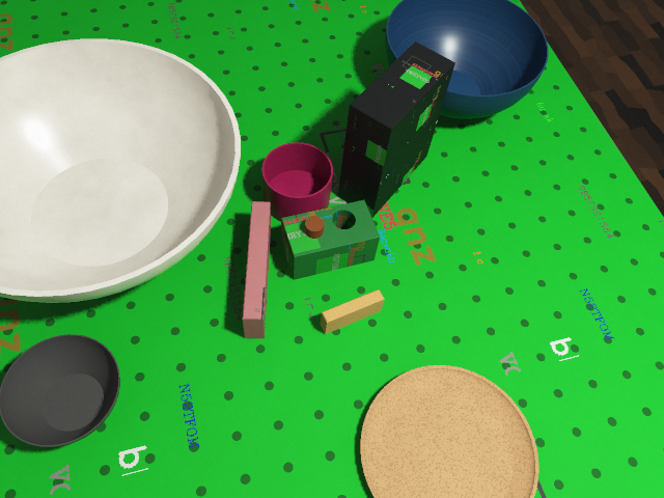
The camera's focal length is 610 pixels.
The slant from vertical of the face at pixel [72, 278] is 51°.
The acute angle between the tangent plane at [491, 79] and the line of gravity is 54°.
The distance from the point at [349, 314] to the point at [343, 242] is 6.0cm.
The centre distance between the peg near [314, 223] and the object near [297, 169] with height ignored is 6.3cm.
